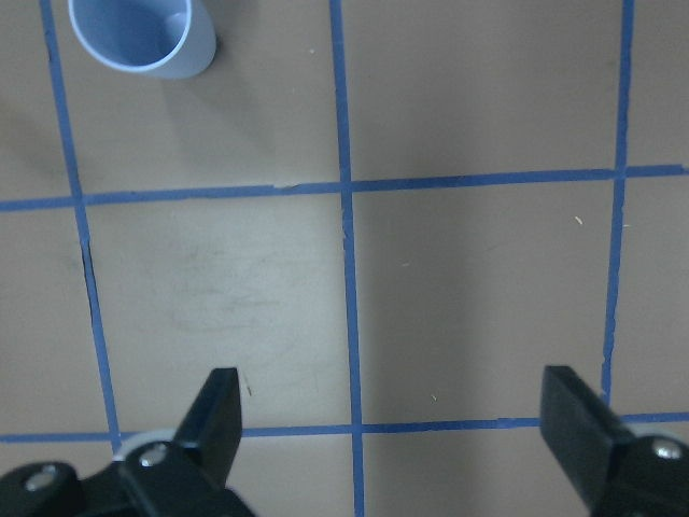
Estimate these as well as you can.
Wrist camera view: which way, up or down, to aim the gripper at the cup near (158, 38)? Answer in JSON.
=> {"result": "up"}
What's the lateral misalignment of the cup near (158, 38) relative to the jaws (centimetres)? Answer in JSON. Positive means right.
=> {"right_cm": -18.2}
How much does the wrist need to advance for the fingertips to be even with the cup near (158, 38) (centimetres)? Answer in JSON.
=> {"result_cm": 29.9}
